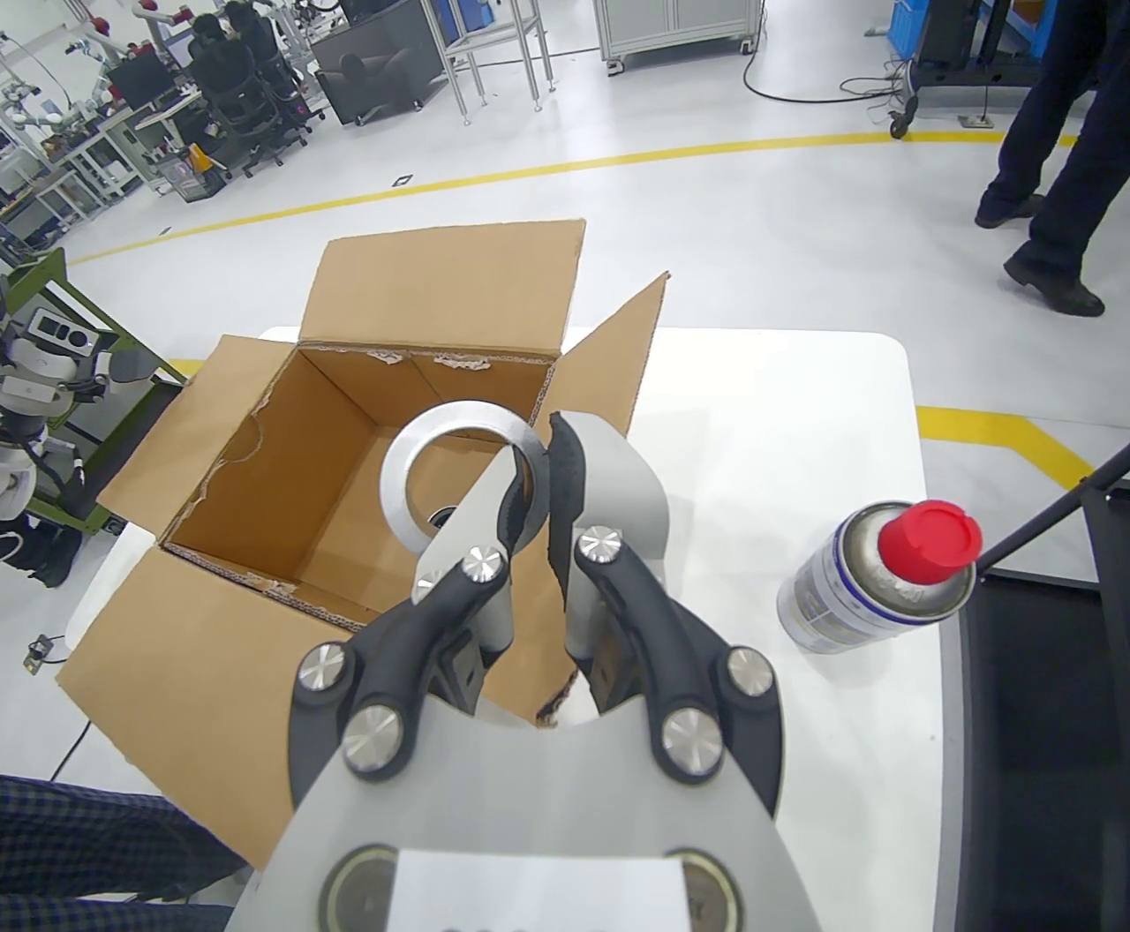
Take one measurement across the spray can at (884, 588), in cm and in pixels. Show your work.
Real span ≈ 6.2 cm
Opposite edges: (857, 511), (900, 632)
Span in pixels = √((900 - 857)² + (632 - 511)²) = 128 px
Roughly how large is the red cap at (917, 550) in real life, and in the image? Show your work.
Real span ≈ 4.0 cm
Opposite edges: (890, 569), (967, 516)
Span in pixels = √((967 - 890)² + (569 - 516)²) = 93 px
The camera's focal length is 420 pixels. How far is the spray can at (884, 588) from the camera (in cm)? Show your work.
Depth = focal length · real span / span in pixels = 420 · 6.2 / 128 = 20.3 cm
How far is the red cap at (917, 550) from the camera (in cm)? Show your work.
Depth = focal length · real span / span in pixels = 420 · 4.0 / 93 = 18.1 cm
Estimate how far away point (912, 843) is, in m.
0.246
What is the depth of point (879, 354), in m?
0.426
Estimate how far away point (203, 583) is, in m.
0.305
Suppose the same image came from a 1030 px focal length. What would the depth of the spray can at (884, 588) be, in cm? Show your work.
Depth = focal length · real span / span in pixels = 1030 · 6.2 / 128 = 49.9 cm
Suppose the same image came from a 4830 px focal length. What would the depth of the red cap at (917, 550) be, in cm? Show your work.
Depth = focal length · real span / span in pixels = 4830 · 4.0 / 93 = 207.7 cm
